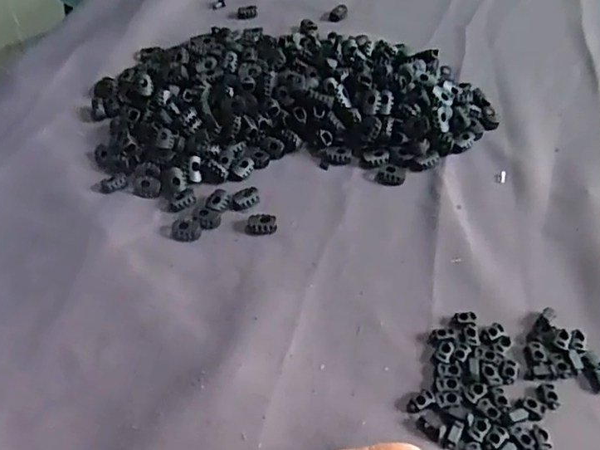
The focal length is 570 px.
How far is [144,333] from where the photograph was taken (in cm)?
37.2

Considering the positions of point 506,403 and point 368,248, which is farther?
point 368,248

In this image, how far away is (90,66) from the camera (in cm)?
57.4

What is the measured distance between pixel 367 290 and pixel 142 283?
15.9 centimetres

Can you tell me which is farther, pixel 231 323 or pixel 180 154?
pixel 180 154

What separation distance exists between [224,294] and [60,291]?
4.56 inches

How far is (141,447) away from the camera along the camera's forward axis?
0.320 meters

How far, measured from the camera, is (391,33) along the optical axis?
0.616m

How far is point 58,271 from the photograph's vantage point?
401 mm

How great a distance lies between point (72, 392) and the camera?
345 mm

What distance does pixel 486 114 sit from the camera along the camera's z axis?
52.0 cm

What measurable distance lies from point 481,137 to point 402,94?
7.9 centimetres

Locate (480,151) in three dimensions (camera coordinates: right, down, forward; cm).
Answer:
(15.4, -6.3, 49.6)

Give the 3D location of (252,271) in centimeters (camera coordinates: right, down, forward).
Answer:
(-3.4, 3.4, 41.2)

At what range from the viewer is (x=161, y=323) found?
37.8cm

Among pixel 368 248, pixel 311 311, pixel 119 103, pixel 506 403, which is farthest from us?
pixel 119 103

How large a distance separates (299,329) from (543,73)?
380 millimetres

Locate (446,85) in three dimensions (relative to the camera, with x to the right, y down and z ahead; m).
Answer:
(0.133, -0.127, 0.529)

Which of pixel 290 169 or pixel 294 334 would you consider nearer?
pixel 294 334

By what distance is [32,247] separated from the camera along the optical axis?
1.356ft

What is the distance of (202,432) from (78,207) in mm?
216

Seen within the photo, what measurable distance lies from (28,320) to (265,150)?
9.10 inches

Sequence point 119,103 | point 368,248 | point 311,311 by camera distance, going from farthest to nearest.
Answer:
point 119,103, point 368,248, point 311,311
